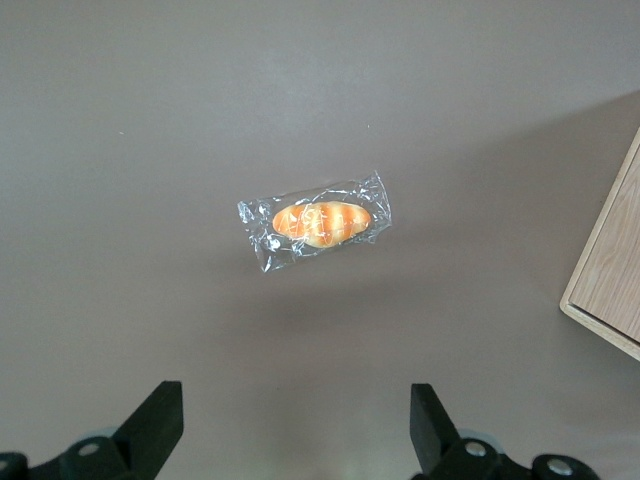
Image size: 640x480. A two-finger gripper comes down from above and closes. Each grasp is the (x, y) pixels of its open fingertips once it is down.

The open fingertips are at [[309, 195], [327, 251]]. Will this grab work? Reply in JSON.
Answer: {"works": true}

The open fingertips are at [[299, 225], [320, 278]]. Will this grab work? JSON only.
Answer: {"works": false, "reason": "finger_hits_object"}

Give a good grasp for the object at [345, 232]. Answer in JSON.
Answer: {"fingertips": [[305, 193], [325, 254]]}

